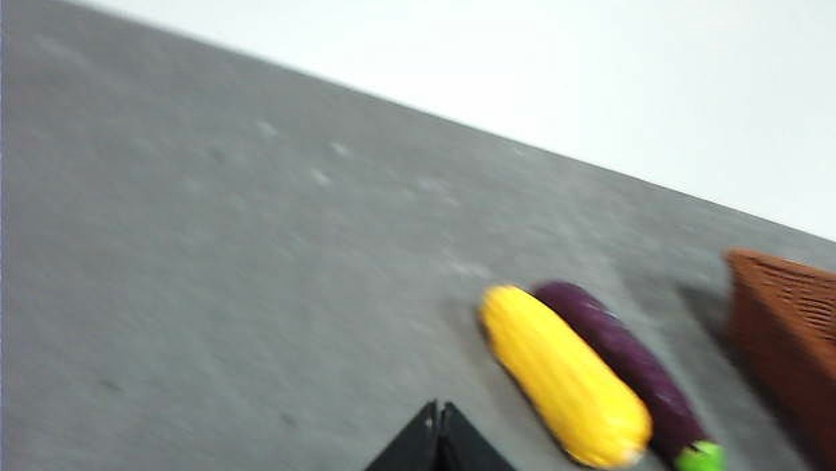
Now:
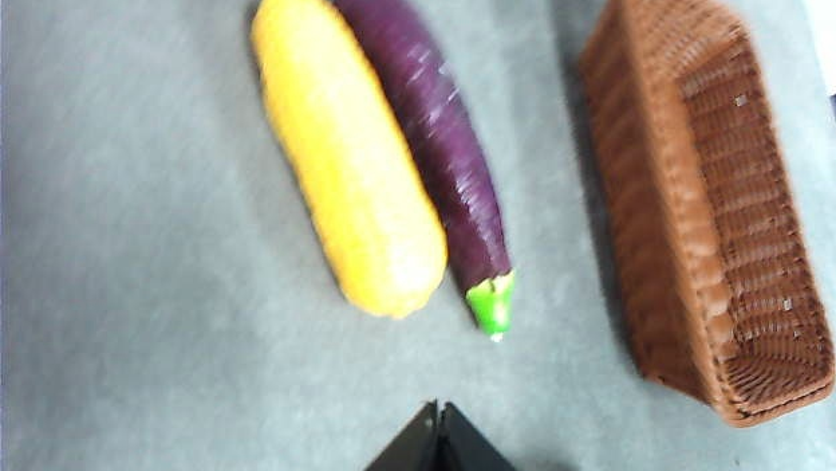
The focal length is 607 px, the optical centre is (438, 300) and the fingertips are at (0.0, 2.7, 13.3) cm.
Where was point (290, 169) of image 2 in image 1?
[515, 381]
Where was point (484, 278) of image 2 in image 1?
[685, 444]
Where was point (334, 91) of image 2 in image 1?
[540, 324]
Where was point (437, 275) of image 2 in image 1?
[644, 429]
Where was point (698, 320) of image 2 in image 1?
out of view
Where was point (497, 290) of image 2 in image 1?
[700, 451]
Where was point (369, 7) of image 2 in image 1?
[552, 289]
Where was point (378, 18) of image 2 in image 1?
[559, 293]
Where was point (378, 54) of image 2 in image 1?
[564, 311]
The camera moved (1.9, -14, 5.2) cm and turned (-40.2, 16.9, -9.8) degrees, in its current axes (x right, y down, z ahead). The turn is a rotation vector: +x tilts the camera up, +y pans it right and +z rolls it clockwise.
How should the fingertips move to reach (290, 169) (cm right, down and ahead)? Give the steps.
Match in image 1: (515, 381)
Lens distortion: small
With the camera's turn undone = (515, 381) rotated by (40.2, -16.9, 9.8) degrees = (350, -94)
Disparity in y = -94 − 169 = -263 px
Pixels from centre = -94 − 300 = -394 px
Depth = (focal length × move down − pixels from centre × move ahead) / disparity = (607 × (-14) − (-394) × 5.2) / (-263) = (-8498 − (-2048.8)) / (-263) = -6449.2 / (-263) = 24.5 cm
Right of the camera = (x − centre x) × depth / focal length = (290 − 438) × 24.5 / 607 = -6.0 cm
Down from the camera = (y − centre y) × depth / focal length = (169 − 300) × 24.5 / 607 = -5.3 cm
From the fingertips = (right, down, depth) − fingertips = (-6.0, -5.3, 24.5) − (0.0, 2.7, 13.3) = (-6.0, -8.0, 11.2) cm
Is that point where the fingertips would close? no
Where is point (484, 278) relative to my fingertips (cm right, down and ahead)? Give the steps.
Match in image 1: (685, 444)
Lens distortion: small
With the camera's turn undone = (685, 444) rotated by (40.2, -16.9, 9.8) degrees = (508, 24)
Disparity in y = 24 − 278 = -254 px
Pixels from centre = 24 − 300 = -276 px
Depth = (focal length × move down − pixels from centre × move ahead) / disparity = (607 × (-14) − (-276) × 5.2) / (-254) = (-8498 − (-1435.2)) / (-254) = -7062.8 / (-254) = 27.8 cm
Right of the camera = (x − centre x) × depth / focal length = (484 − 438) × 27.8 / 607 = 2.1 cm
Down from the camera = (y − centre y) × depth / focal length = (278 − 300) × 27.8 / 607 = -1.0 cm
From the fingertips = (right, down, depth) − fingertips = (2.1, -1.0, 27.8) − (0.0, 2.7, 13.3) = (2.1, -3.7, 14.5) cm
Is that point where the fingertips would close? no
